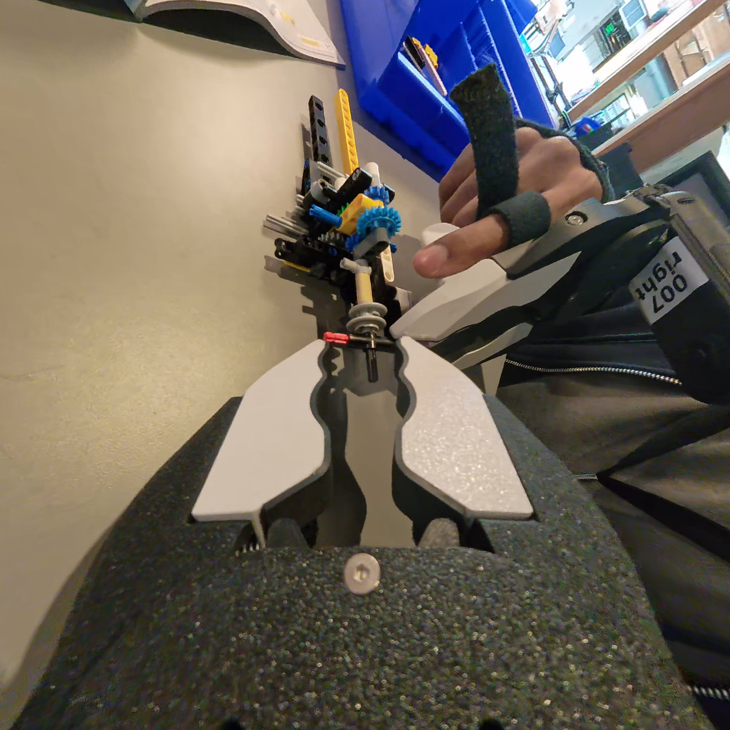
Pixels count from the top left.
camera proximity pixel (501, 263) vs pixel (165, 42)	pixel (501, 263)
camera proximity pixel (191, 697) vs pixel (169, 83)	pixel (191, 697)
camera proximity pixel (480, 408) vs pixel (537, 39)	pixel (480, 408)
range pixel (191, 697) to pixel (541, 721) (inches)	1.7
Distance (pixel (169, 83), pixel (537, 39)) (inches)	237.3
